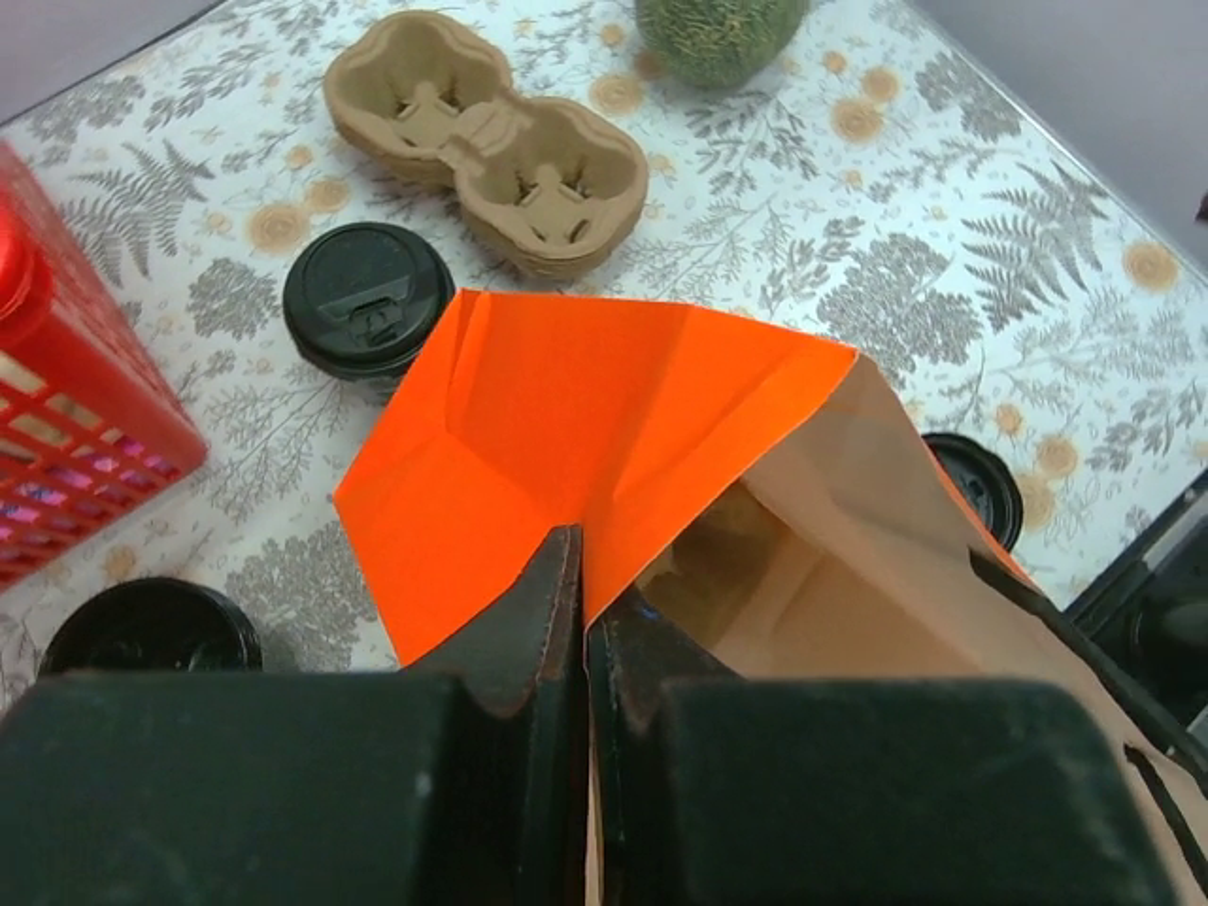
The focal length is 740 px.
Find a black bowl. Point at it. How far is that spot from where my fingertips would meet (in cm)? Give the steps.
Where the fingertips would meet: pixel (582, 549), depth ≈ 14.9 cm
Black bowl: pixel (144, 623), depth ≈ 35.5 cm
Forward = object depth - fingertip depth = 35.5 - 14.9 = 20.6 cm
Right of the fingertips ≈ -21.4 cm
Down from the fingertips ≈ 6.1 cm
Straight-line distance = √(forward² + right² + down²) = √(20.6² + (-21.4)² + 6.1²) = 30.3 cm
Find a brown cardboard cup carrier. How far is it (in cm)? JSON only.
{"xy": [548, 178], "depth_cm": 49.7}
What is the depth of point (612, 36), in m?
0.562
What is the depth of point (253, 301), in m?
0.487
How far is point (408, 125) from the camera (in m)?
0.502
